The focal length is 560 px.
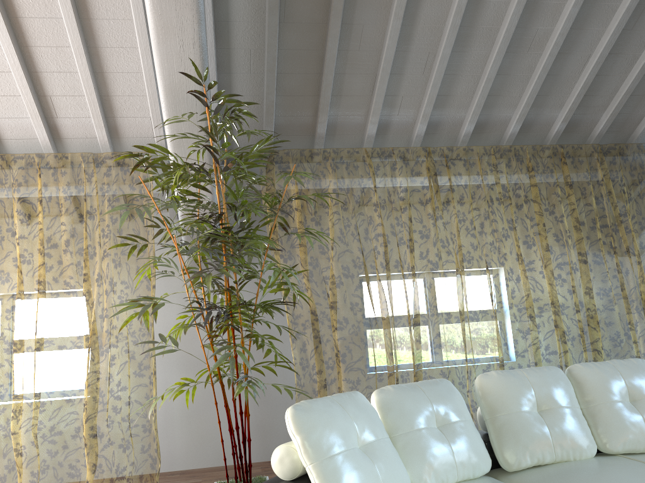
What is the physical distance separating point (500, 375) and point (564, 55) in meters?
2.92

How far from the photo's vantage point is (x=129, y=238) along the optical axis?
3.11m

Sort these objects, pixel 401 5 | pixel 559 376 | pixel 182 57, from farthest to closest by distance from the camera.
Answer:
pixel 401 5
pixel 182 57
pixel 559 376

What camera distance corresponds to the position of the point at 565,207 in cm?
1005

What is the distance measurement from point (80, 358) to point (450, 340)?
7.09m

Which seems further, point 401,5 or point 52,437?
point 52,437

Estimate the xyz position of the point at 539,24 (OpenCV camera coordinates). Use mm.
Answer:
(1592, -1596, 4097)

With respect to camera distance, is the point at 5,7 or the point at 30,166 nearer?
the point at 5,7

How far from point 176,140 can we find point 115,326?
23.1ft

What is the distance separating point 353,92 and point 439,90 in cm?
70

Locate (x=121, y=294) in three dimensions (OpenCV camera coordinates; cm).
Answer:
(-386, 101, 1070)

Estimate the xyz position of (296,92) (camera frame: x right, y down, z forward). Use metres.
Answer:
(-0.20, -1.15, 4.30)

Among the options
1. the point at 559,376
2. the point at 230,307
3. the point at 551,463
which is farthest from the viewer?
the point at 230,307

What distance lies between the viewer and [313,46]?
399 cm

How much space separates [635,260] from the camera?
9546 mm

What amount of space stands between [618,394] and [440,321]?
7.15 meters

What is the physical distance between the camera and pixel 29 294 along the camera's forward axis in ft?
37.2

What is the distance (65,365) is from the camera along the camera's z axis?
11.1 meters

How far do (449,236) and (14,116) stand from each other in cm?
773

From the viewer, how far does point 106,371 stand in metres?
10.6

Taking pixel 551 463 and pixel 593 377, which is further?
pixel 593 377

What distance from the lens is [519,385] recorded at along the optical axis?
101 inches

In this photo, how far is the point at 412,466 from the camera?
220cm
